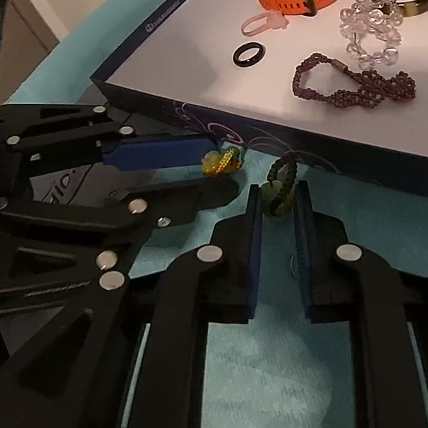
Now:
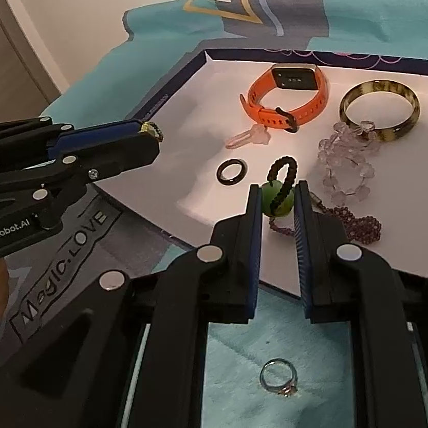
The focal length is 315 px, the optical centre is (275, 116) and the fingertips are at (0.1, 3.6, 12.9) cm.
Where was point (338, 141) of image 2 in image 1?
[359, 12]
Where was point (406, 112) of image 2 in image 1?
out of view
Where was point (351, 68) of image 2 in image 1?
out of view
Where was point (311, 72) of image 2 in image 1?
out of view
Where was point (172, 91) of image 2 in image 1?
out of view
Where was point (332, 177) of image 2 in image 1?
[357, 43]
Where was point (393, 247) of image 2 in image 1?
out of view
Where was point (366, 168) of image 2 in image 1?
[392, 34]
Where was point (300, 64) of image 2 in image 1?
out of view
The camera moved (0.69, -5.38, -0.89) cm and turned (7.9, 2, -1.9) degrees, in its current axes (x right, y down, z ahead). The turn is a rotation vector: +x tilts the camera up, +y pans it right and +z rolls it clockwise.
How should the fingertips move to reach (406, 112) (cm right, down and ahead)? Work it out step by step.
Same point in image 1: out of view, so can't triangulate
Depth by eye ≈ 22.4 cm
Right of the camera ≈ 9.9 cm
Down from the camera ≈ -0.3 cm
Offset = (right, down, depth) - fingertips = (9.9, -0.3, 22.4) - (0.1, 3.6, 12.9) = (9.8, -3.9, 9.5) cm
Would closing now pinch that exact spot? no
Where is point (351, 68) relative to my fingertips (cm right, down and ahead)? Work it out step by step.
Same point in image 1: out of view, so can't triangulate
Depth by eye ≈ 25.6 cm
Right of the camera ≈ 6.4 cm
Down from the camera ≈ -4.0 cm
Offset = (right, down, depth) - fingertips = (6.4, -4.0, 25.6) - (0.1, 3.6, 12.9) = (6.3, -7.6, 12.7) cm
Would closing now pinch that exact spot? no
